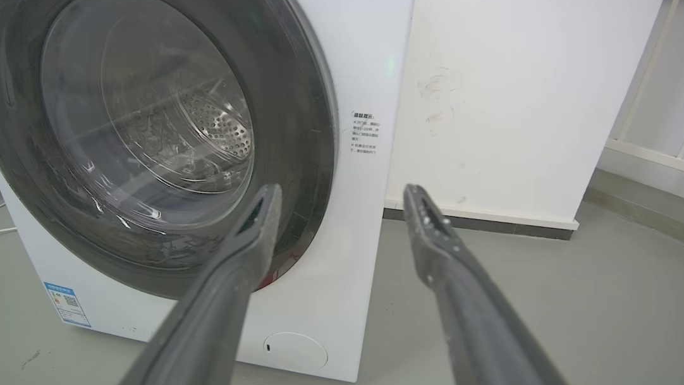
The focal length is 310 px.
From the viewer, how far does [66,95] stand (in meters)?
0.399

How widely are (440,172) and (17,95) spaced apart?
946 millimetres

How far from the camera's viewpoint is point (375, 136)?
1.153ft

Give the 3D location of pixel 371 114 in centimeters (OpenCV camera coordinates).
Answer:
(3.2, -8.6, 34.1)

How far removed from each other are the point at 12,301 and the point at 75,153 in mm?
575

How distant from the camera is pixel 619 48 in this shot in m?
0.714

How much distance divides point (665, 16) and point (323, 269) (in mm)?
1360

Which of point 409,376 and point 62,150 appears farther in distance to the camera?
point 409,376

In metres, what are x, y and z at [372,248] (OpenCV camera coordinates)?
(0.041, 0.075, 0.426)

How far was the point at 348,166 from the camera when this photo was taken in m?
0.372

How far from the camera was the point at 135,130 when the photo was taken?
451 millimetres

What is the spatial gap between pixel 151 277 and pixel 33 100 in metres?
0.285

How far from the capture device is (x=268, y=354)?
1.894ft

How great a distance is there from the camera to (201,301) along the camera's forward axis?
0.069 m

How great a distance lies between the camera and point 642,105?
1098 mm

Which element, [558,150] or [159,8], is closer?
[159,8]

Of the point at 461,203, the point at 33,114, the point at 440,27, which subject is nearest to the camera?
the point at 33,114

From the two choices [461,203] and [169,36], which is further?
[461,203]

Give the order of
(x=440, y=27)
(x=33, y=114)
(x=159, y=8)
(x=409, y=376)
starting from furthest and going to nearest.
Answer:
1. (x=440, y=27)
2. (x=409, y=376)
3. (x=33, y=114)
4. (x=159, y=8)

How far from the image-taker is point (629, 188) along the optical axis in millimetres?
1209

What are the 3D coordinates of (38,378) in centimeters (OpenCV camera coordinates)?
(-57.0, 35.2, 55.5)

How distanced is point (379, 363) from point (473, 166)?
61.0 cm

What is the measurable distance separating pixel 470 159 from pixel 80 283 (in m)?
0.981
